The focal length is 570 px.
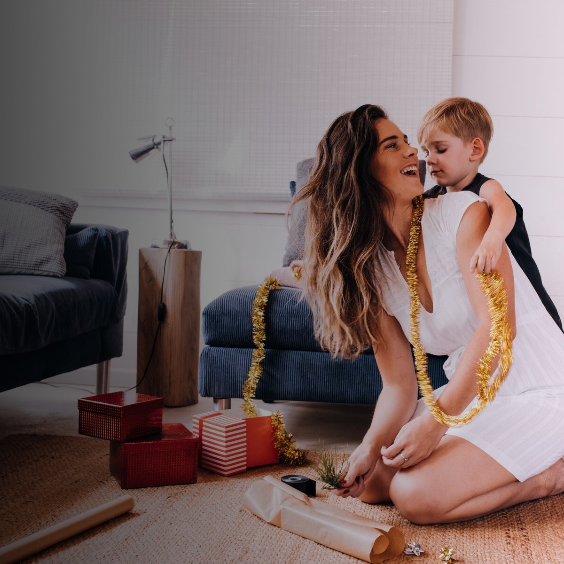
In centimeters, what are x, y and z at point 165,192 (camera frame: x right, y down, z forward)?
(-57, -44, 280)

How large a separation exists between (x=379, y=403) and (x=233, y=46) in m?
1.99

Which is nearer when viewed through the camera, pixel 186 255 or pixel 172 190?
pixel 186 255

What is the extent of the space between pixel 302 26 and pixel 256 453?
79.2 inches

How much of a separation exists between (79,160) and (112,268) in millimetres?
853

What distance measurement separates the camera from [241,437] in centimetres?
151

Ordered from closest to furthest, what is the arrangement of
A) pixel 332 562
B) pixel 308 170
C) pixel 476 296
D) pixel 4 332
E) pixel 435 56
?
pixel 332 562 < pixel 476 296 < pixel 4 332 < pixel 308 170 < pixel 435 56

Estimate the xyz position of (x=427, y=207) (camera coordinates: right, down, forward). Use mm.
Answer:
(345, -175, 1342)

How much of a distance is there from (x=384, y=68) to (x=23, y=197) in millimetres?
1675

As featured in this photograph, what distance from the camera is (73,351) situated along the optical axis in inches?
77.3

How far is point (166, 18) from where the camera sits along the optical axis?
2729mm

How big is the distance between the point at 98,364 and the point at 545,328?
65.0 inches

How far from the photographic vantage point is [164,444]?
54.9 inches

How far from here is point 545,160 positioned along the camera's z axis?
8.53ft

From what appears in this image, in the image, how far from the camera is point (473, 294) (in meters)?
1.22

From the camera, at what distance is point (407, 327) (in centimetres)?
138

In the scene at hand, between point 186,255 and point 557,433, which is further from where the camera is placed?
point 186,255

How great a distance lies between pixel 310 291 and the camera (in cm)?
145

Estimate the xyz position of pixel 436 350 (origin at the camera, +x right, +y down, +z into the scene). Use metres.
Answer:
(0.39, 0.17, 1.43)

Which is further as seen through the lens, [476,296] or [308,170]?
[308,170]

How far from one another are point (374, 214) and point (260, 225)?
1535 millimetres

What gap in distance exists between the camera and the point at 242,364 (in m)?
1.73

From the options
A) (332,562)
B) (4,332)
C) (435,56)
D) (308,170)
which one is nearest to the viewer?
(332,562)
